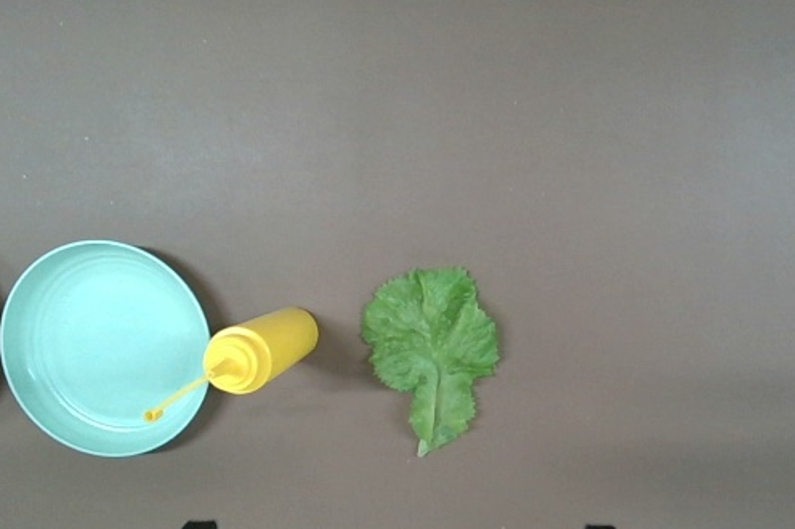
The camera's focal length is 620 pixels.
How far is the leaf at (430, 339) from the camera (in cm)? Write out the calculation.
True size: about 14.3 cm
Opposite edges: (399, 276), (470, 419)
Apparent size = sqrt((470 - 399)^2 + (419 - 276)^2) = 160 px
Distance = focal length * true size / apparent size = 620 * 14.3 / 160 = 55.4 cm
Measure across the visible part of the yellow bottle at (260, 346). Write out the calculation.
True size: about 4.5 cm
Opposite edges: (252, 321), (271, 378)
Apparent size = sqrt((271 - 252)^2 + (378 - 321)^2) = 60 px
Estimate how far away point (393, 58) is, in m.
0.53
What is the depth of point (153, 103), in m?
0.55
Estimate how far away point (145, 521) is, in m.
0.60
